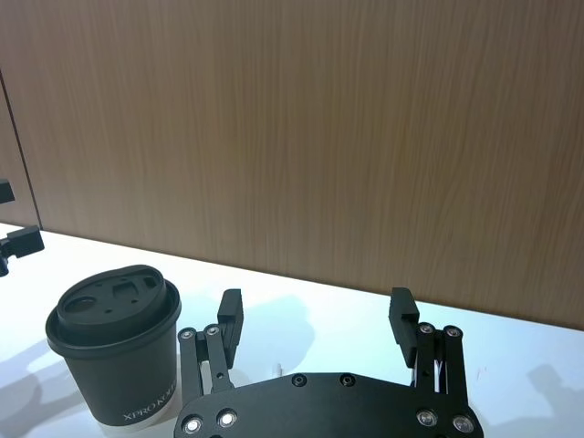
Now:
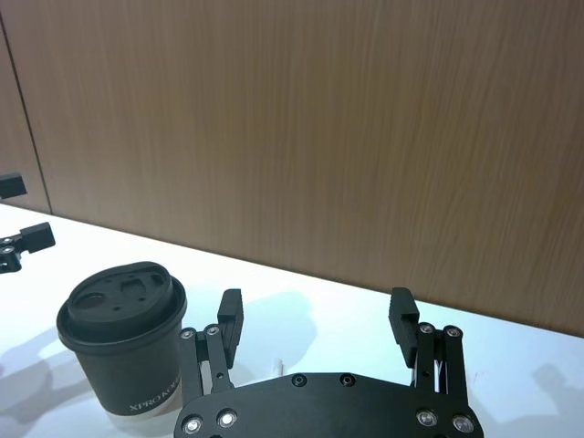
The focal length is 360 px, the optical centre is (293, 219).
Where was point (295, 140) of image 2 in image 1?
[286, 143]
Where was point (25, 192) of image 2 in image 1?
[13, 198]
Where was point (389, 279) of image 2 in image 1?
[385, 280]
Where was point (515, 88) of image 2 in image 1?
[501, 83]
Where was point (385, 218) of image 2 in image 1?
[379, 218]
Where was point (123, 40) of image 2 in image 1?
[113, 50]
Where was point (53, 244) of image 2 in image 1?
[42, 248]
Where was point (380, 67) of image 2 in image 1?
[368, 68]
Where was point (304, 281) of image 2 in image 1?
[300, 286]
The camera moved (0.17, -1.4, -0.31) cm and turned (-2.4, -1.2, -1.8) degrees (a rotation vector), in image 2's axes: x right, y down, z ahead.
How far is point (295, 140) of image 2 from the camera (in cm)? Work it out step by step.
In image 1: (286, 143)
Lens distortion: small
Without the rotation = (286, 143) rotated by (2.4, 1.2, 1.8) degrees = (296, 127)
Shift in y = 127 - 140 = -13 px
Pixels from centre = 127 - 219 = -92 px
Depth = (focal length * move down - pixels from centre * move ahead) / shift = (360 * (-1.4) - (-92) * (-0.31)) / (-13) = (-504 - 28.52) / (-13) = -532.52 / (-13) = 41.0 cm
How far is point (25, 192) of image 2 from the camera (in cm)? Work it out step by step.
In image 1: (13, 198)
Lens distortion: small
Without the rotation = (13, 198) rotated by (2.4, 1.2, 1.8) degrees = (25, 175)
Shift in y = 175 - 192 = -17 px
Pixels from centre = 175 - 219 = -44 px
Depth = (focal length * move down - pixels from centre * move ahead) / shift = (360 * (-1.4) - (-44) * (-0.31)) / (-17) = (-504 - 13.64) / (-17) = -517.64 / (-17) = 30.4 cm
